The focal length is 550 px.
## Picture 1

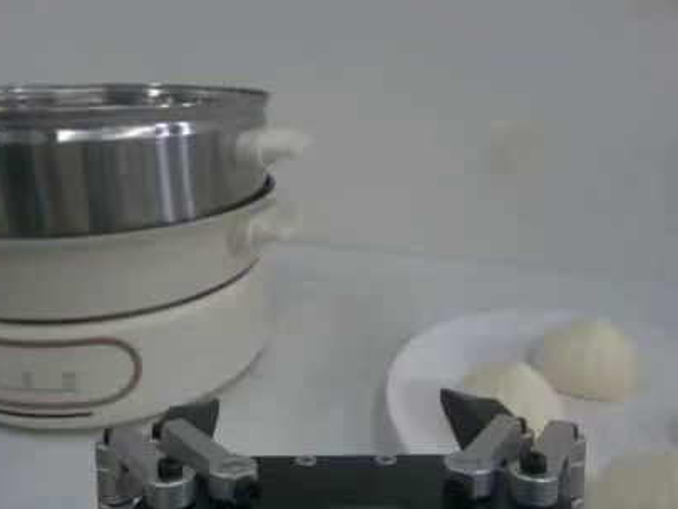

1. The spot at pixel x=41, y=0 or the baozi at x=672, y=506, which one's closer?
the baozi at x=672, y=506
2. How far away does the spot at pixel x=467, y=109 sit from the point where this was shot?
about 68.3 centimetres
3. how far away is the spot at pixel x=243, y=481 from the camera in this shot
about 14.5 centimetres
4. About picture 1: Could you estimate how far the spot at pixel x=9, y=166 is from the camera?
about 29.9 centimetres
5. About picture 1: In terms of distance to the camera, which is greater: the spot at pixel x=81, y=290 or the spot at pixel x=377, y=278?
the spot at pixel x=377, y=278
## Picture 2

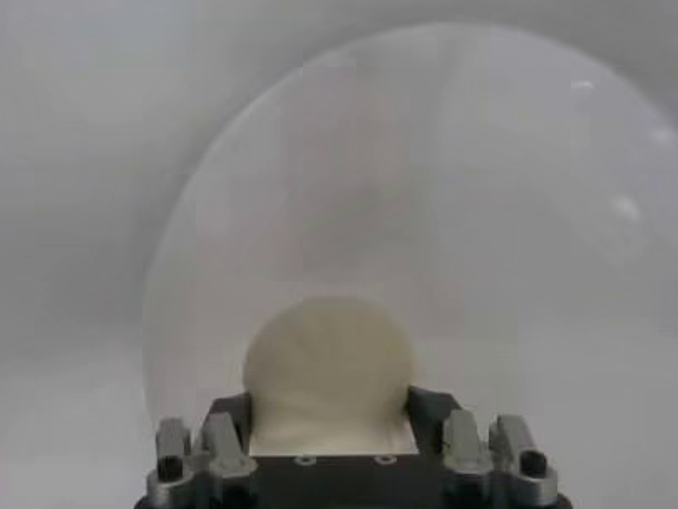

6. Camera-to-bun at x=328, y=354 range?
about 22.8 centimetres
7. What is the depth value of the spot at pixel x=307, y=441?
about 21.5 centimetres
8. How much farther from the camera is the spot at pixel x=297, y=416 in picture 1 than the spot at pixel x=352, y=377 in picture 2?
19.0 centimetres
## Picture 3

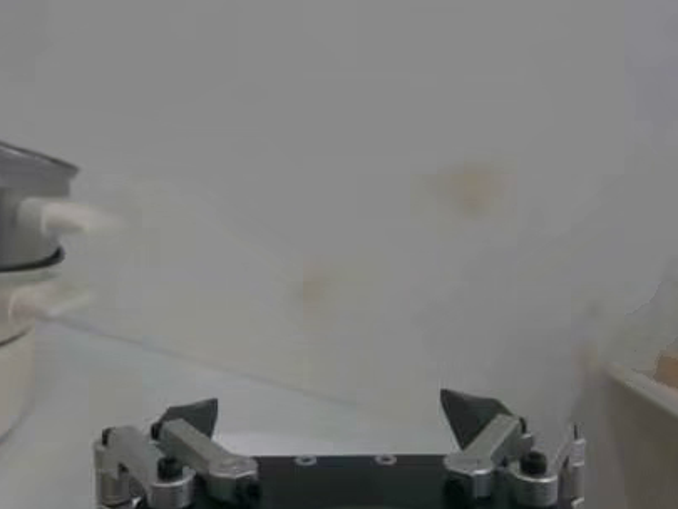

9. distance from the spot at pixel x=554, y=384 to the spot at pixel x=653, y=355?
about 12.9 centimetres
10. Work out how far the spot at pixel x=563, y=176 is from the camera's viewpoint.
about 72.8 centimetres
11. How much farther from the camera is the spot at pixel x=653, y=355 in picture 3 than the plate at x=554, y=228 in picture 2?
44.3 centimetres
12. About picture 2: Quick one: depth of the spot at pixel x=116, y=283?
about 26.8 centimetres
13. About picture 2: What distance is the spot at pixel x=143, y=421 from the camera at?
about 27.1 centimetres
